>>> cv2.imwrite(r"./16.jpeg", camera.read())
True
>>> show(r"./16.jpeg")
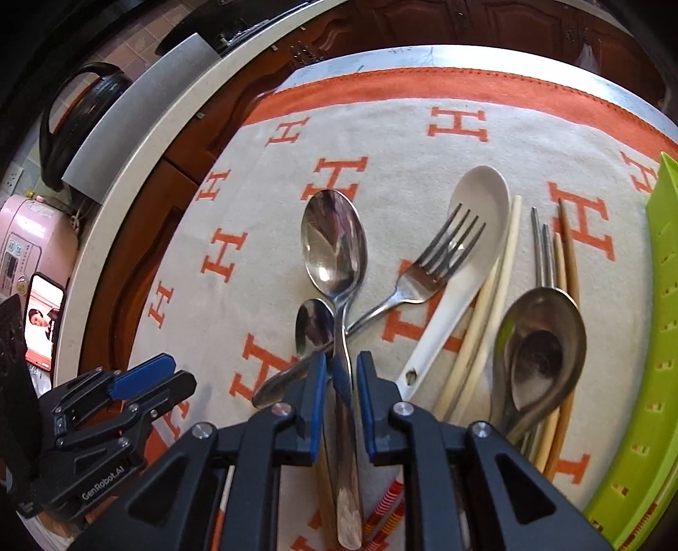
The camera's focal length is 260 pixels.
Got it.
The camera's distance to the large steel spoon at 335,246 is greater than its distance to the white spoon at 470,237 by 2.2 cm.
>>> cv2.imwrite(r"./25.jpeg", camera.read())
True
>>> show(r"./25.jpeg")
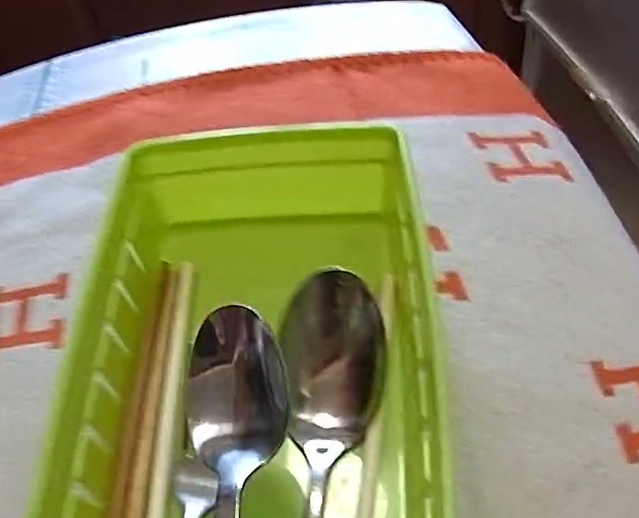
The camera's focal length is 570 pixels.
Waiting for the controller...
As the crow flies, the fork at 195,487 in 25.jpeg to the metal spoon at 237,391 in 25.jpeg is 5.2 cm.
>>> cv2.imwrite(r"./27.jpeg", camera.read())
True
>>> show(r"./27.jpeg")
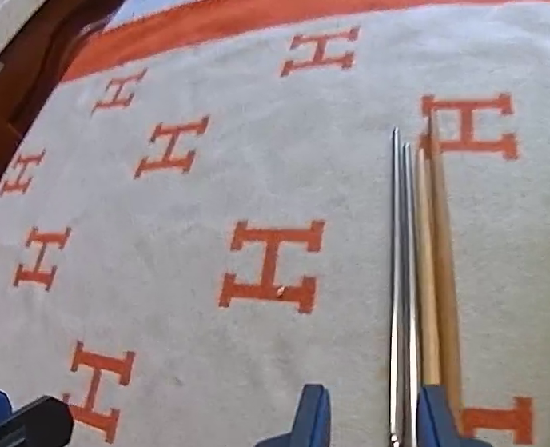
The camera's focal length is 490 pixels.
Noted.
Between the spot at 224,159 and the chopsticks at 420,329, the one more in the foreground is the chopsticks at 420,329.
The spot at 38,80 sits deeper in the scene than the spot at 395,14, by 23.1 cm.
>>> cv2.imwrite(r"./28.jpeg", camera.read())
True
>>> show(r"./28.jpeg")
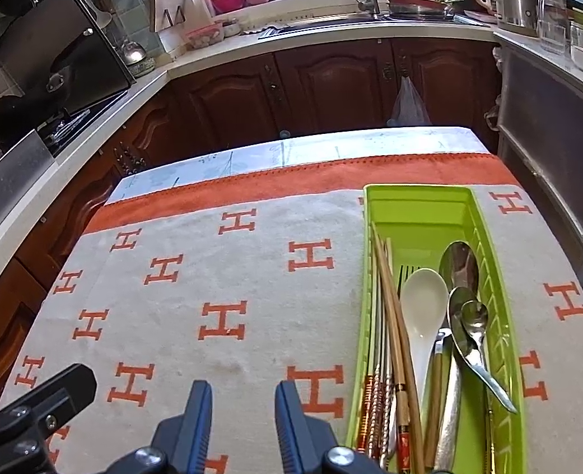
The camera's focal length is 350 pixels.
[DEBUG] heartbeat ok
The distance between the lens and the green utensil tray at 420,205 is 35.0 cm.
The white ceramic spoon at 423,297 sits 26.6 cm from the camera.
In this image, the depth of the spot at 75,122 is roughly 78.9 cm.
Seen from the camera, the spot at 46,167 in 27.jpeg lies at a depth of 36.2 cm.
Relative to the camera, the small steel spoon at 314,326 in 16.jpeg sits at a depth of 14.1 cm.
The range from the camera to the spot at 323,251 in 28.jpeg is 35.8 cm.
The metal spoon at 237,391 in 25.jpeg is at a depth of 14.7 cm.
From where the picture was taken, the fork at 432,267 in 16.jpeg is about 12.7 cm away.
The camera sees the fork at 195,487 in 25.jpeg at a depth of 17.3 cm.
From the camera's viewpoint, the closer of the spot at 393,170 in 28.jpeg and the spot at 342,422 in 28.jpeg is the spot at 342,422 in 28.jpeg.
